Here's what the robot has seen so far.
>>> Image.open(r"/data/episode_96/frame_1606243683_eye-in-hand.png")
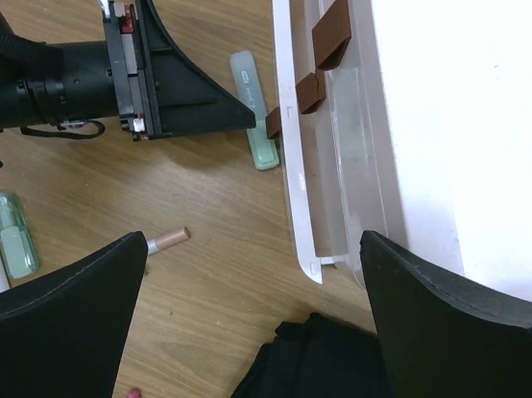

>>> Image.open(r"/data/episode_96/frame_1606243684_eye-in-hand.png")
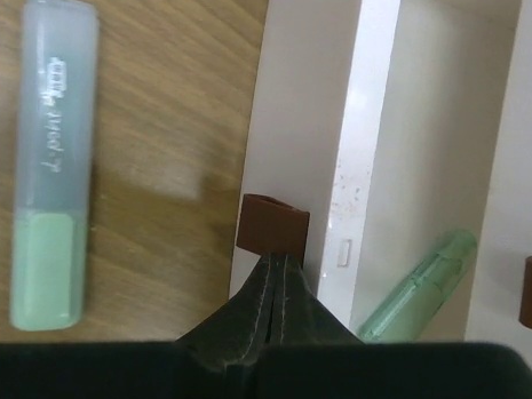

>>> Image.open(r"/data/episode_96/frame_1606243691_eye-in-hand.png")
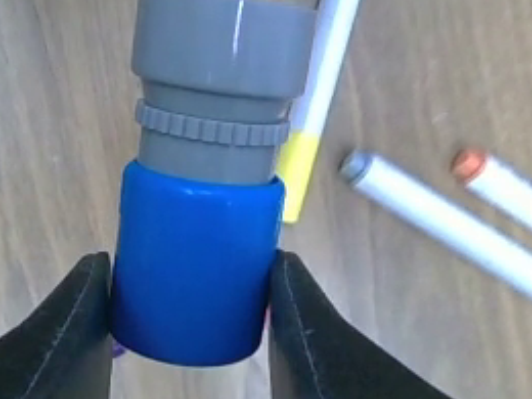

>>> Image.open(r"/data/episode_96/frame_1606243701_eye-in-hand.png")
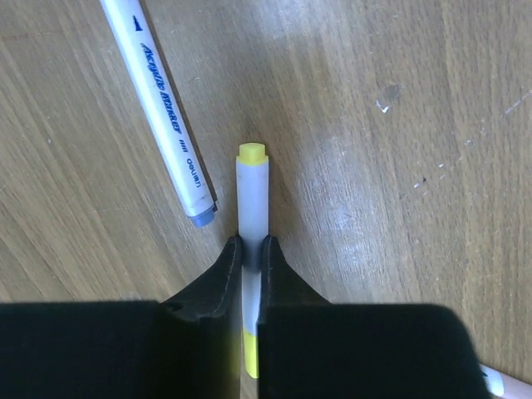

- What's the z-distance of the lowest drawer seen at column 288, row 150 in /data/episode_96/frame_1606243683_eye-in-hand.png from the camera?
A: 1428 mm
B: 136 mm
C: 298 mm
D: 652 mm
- C
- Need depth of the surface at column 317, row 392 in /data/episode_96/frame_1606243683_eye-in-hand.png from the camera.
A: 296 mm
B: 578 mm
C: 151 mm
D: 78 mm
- A
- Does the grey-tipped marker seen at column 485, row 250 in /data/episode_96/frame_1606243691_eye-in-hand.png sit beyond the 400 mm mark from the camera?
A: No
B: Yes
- A
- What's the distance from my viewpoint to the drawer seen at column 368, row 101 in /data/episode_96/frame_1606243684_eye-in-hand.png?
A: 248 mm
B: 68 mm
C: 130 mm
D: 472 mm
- C
